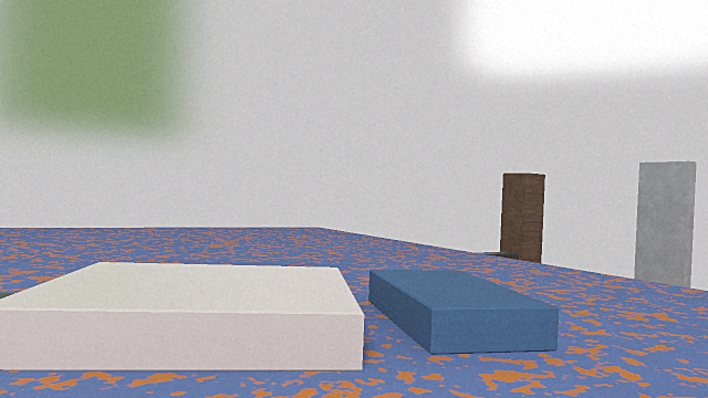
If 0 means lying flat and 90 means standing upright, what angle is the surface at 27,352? 90°.
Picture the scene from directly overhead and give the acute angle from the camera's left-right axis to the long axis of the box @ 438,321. 78°.
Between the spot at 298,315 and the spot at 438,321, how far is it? 2.5 inches.
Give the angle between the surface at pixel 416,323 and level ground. 90°.
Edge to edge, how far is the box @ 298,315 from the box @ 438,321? 0.8 inches.
